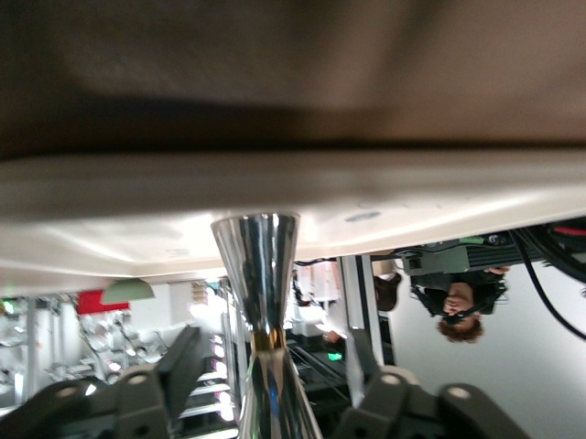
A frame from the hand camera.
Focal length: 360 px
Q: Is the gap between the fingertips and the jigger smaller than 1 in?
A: No
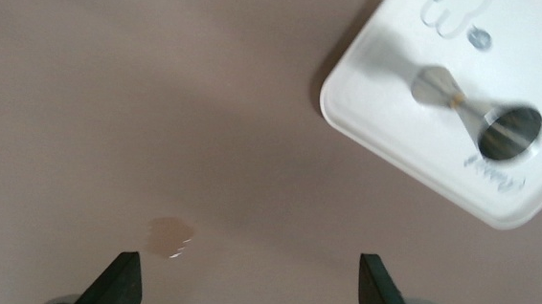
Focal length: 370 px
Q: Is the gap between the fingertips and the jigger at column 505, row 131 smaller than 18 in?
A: Yes
